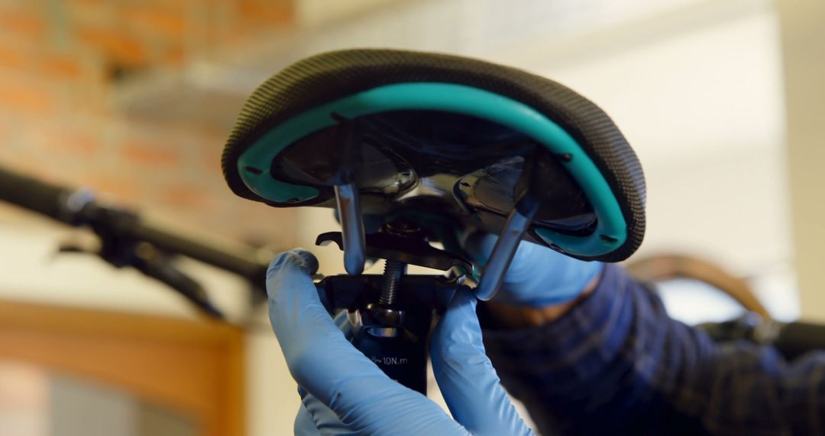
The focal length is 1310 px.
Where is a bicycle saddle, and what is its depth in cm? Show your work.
Position in the image: (440, 155)
Opposite edges: (238, 118), (645, 188)
Apparent size = √((645 − 238)² + (188 − 118)²) = 413 px
Actual size ≈ 14.3 cm
Distance = focal length × actual size / apparent size = 1310 × 14.3 / 413 = 45.4 cm
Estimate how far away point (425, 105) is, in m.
0.436
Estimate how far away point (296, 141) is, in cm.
45.4
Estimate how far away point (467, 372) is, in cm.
50.9
